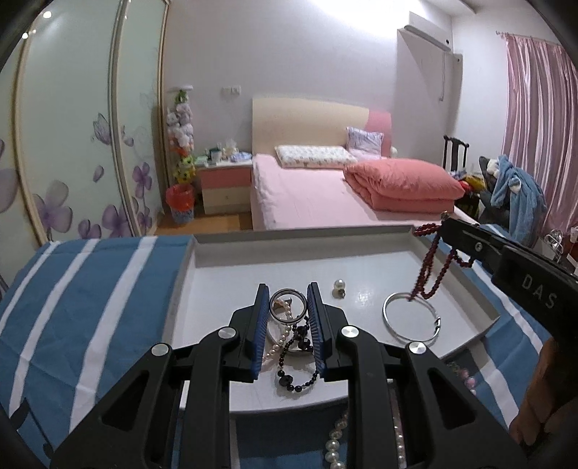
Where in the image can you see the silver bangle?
(412,318)

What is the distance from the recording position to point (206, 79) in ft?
5.263

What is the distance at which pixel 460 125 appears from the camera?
2.042 m

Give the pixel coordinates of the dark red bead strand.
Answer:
[427, 266]

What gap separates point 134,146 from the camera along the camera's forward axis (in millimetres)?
1247

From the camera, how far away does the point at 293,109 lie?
1.870 m

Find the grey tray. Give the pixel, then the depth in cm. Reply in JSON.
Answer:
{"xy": [361, 236], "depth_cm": 30.9}

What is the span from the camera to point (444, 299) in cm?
22.3

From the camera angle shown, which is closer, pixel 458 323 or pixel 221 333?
pixel 221 333

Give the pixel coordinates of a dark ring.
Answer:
[288, 303]

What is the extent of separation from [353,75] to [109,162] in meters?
2.296

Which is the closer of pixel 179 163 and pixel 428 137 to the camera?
pixel 179 163

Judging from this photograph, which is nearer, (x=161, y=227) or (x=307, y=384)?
(x=307, y=384)

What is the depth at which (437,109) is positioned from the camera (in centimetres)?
209.8

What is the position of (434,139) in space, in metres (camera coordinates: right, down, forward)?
(1.966, -1.272, 2.320)

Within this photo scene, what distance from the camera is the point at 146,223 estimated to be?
1506 mm

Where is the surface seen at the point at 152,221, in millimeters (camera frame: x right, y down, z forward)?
(-1148, -111, 1632)

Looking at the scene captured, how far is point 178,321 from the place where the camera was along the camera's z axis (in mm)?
177

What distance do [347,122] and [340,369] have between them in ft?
7.670

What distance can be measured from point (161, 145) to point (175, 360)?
2.224 metres

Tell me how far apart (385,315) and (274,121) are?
80.60 inches
